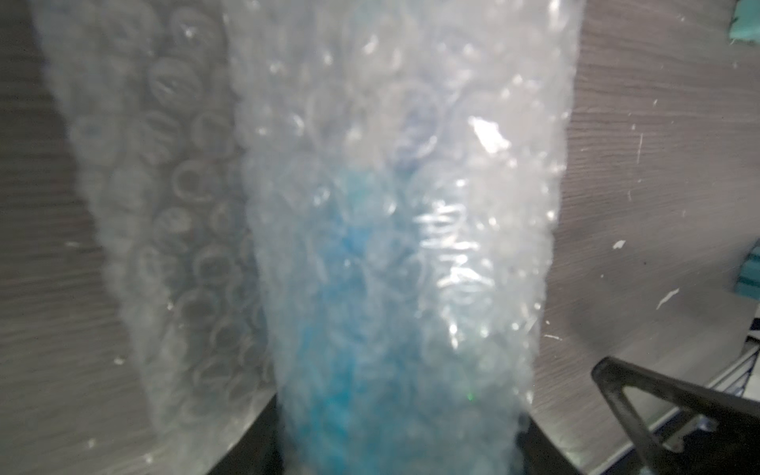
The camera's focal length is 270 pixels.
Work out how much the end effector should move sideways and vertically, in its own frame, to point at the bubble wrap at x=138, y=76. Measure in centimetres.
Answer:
Left 5.9cm, then up 9.0cm
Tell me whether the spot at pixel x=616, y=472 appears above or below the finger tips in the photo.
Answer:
Below
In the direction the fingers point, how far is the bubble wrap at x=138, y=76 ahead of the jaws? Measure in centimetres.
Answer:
1.0cm
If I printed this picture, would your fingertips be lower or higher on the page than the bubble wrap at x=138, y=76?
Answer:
Lower
